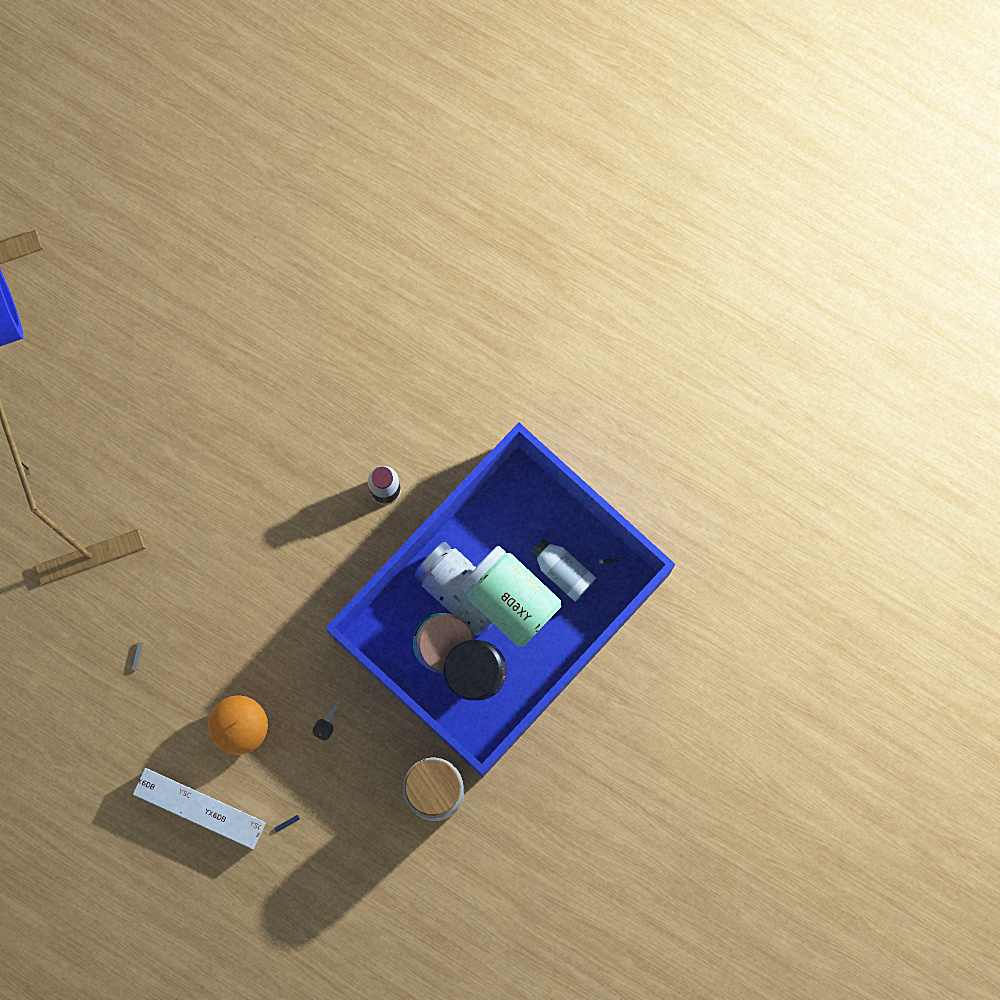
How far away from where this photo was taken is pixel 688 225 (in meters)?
3.617

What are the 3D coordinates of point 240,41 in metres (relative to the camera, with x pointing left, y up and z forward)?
(0.391, 0.692, 3.661)

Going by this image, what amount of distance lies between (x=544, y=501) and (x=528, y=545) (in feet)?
0.227

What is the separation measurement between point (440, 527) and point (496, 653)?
0.236 metres

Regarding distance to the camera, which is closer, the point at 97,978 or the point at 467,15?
the point at 97,978

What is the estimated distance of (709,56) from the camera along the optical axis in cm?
366.0

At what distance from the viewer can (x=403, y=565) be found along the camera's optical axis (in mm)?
3504

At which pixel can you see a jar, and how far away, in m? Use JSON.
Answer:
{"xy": [447, 582], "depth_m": 3.455}

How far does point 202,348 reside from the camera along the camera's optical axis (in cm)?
358.4

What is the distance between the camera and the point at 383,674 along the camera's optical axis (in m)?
3.387

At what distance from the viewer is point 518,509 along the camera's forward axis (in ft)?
11.627

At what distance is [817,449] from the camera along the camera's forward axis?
3.563 meters

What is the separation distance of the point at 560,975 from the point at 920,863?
1.766 feet

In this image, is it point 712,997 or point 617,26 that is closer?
point 712,997

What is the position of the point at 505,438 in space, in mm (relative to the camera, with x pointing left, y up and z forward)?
(-8, 87, 3442)

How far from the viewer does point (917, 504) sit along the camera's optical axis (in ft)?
11.648

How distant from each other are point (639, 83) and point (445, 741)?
3.393ft
